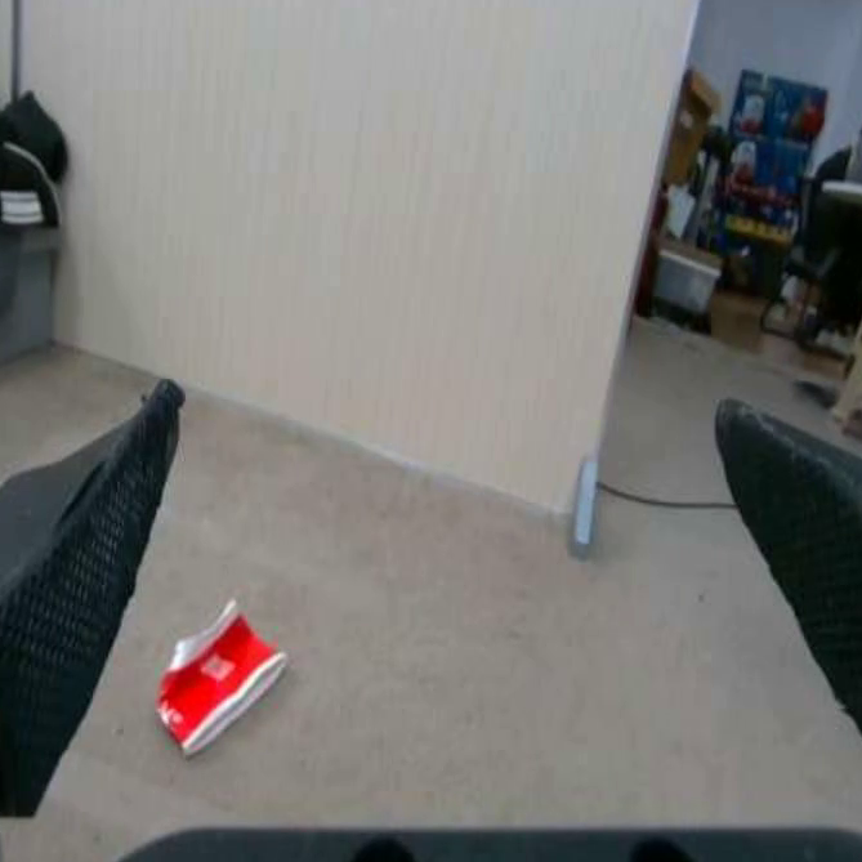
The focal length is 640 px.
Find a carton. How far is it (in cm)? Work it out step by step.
Location: (215, 679)
Edges: (162, 723), (258, 633)
Apparent size = √((258 - 162)² + (723 - 633)²) = 132 px
Real size ≈ 14.1 cm
Depth = focal length · real size / apparent size = 640 · 14.1 / 132 = 68.4 cm
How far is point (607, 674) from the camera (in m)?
0.928
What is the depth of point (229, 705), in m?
0.686
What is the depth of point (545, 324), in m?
1.261
